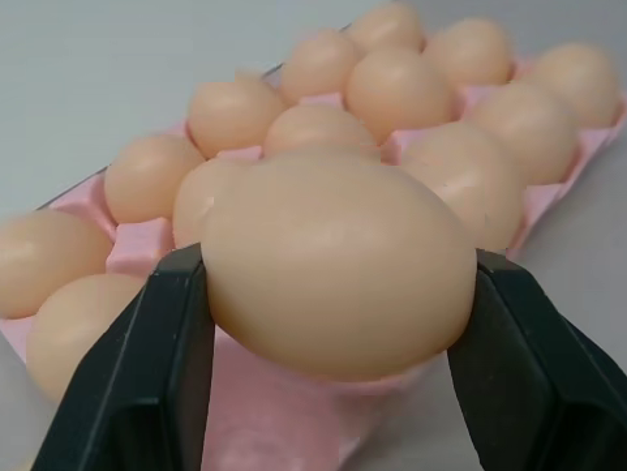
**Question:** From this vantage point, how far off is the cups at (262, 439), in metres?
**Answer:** ~0.132 metres

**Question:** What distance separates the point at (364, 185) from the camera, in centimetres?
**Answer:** ~8.4 centimetres

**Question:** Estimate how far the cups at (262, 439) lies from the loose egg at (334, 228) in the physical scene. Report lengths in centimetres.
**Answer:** ~7.8 centimetres

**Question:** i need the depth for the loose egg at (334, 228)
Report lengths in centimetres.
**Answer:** ~7.8 centimetres

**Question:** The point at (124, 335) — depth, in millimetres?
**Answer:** ~70 millimetres

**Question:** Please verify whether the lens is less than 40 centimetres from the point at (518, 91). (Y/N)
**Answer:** Y

